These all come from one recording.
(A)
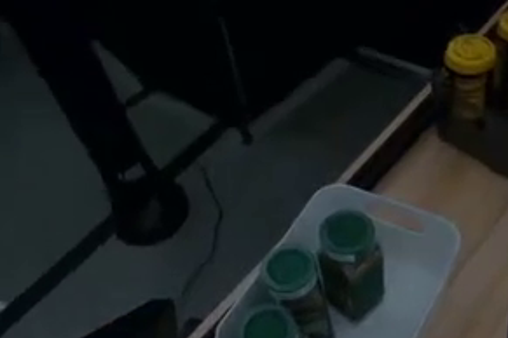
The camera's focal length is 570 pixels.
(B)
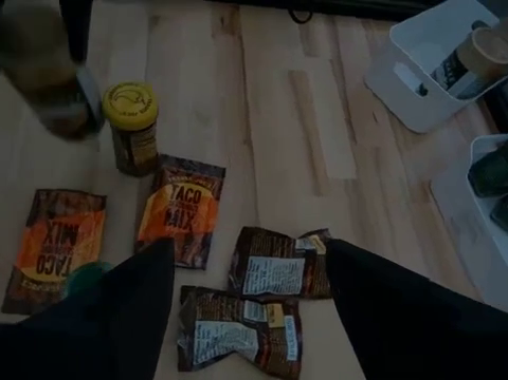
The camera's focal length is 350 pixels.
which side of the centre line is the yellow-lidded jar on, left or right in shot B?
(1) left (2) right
1
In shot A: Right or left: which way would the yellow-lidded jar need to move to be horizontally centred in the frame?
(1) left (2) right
1
